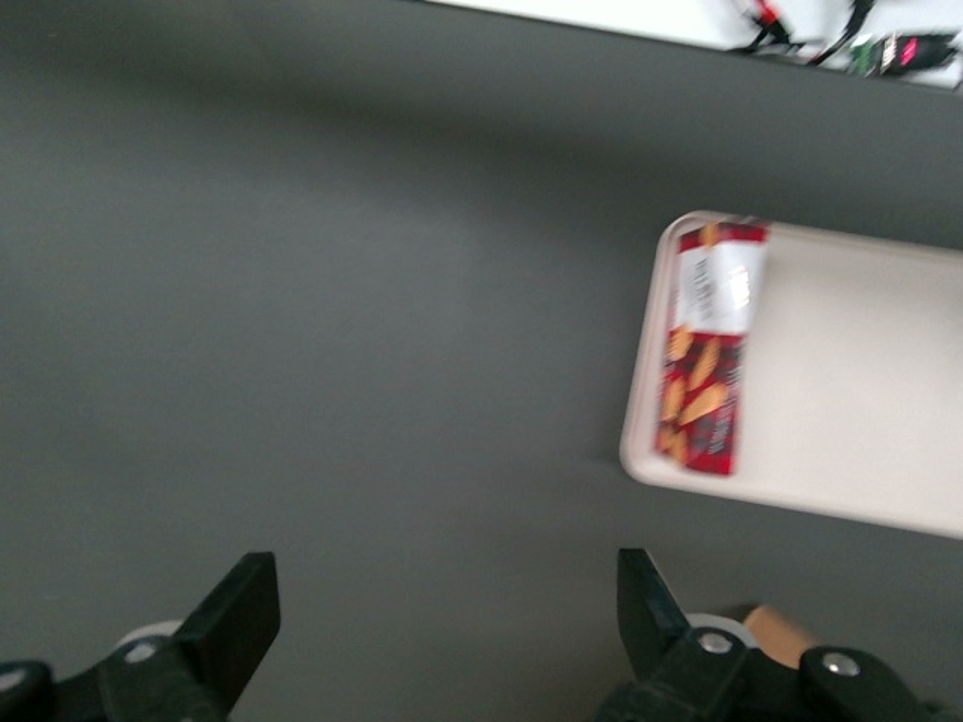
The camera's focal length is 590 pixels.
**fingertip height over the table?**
I'd estimate 42.3 cm.

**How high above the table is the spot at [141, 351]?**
It's 0.0 cm up.

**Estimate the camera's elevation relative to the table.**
It's 58.1 cm up.

